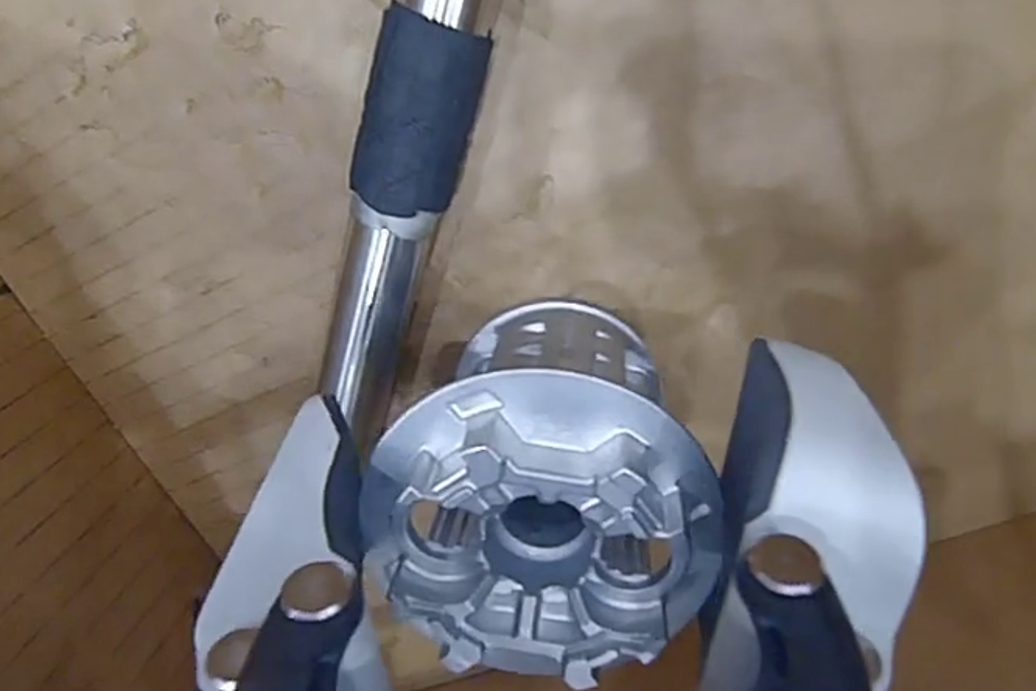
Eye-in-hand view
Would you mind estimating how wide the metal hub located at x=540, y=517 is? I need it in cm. 5.3 centimeters
